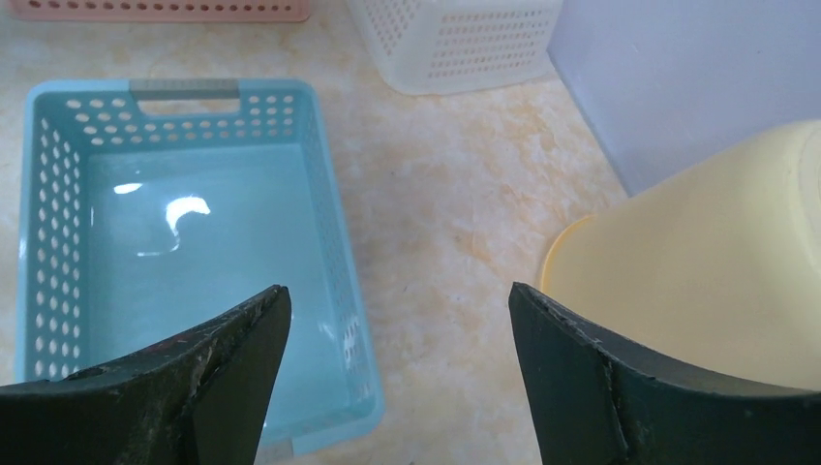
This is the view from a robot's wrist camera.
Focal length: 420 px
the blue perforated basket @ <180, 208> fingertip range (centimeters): 32
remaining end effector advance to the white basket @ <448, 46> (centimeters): 40
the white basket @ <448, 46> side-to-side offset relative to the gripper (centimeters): 5 right
